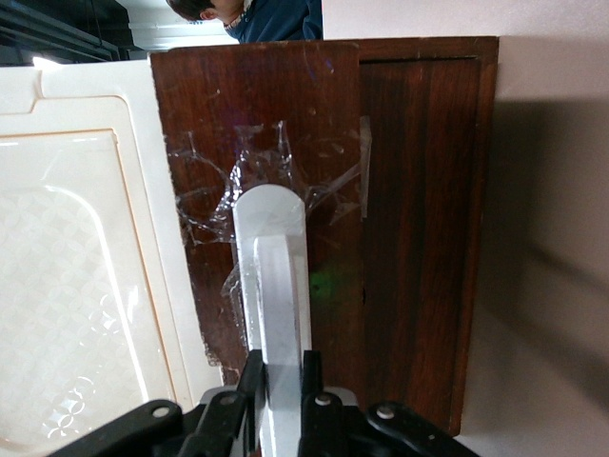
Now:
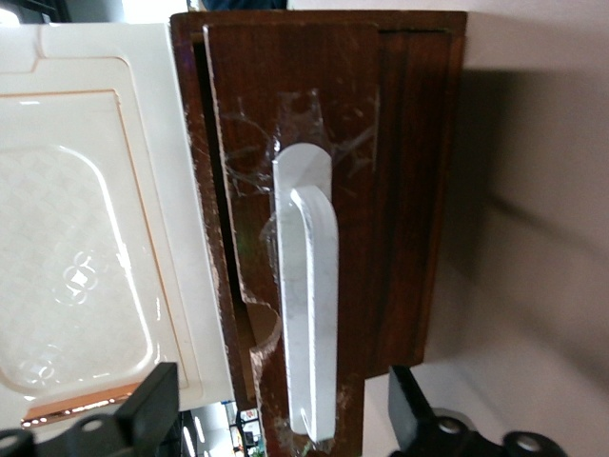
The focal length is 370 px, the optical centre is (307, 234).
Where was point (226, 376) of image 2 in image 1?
hidden
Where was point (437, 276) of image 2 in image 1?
[472, 334]
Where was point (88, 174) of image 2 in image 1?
[85, 216]
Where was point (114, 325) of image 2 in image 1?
[108, 376]
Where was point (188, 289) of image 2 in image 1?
[188, 341]
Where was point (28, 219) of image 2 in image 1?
[22, 262]
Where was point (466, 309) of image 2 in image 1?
[509, 378]
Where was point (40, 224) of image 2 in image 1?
[34, 267]
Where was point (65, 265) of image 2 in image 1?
[59, 311]
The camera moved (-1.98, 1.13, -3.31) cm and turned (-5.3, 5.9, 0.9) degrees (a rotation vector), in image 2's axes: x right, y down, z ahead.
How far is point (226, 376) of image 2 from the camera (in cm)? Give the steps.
Match in image 1: hidden, so can't triangulate
Estimated depth ≈ 36.7 cm
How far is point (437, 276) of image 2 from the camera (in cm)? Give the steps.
Match in image 1: (472, 334)
Lens distortion: small
Without the rotation = (472, 334) rotated by (5.3, -5.9, -0.9) degrees = (427, 293)
Shift in y = 293 - 276 = 17 px
Pixels from centre = 293 - 234 = 59 px
Depth = (focal length * move down - pixels from centre * move ahead) / shift = (370 * 1.13 - 59 * (-3.31)) / 17 = (418.1 - (-195.29)) / 17 = 613.39 / 17 = 36.1 cm
